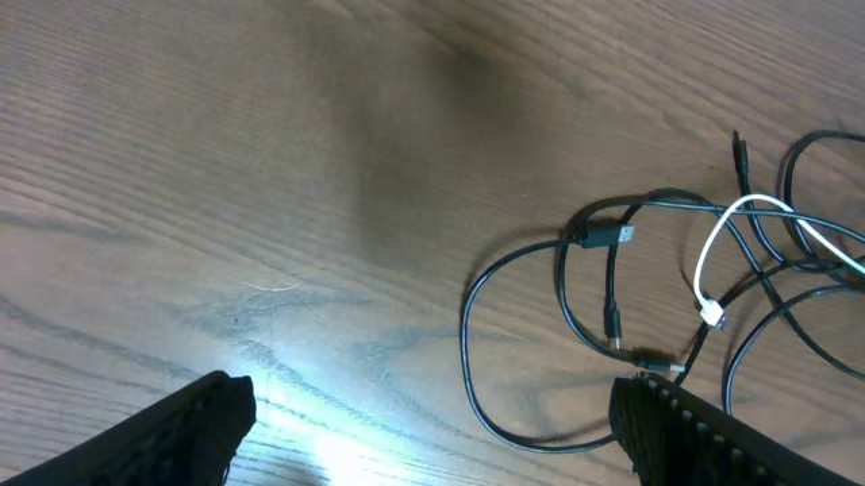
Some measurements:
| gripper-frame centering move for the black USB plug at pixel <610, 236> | Right by 126mm; down by 63mm |
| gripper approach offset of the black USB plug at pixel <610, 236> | 217mm |
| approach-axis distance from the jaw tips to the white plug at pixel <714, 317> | 202mm |
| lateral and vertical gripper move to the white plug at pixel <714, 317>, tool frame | Right by 212mm; down by 124mm |
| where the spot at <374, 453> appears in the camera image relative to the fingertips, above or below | Below |
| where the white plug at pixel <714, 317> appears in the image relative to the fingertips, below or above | Above |
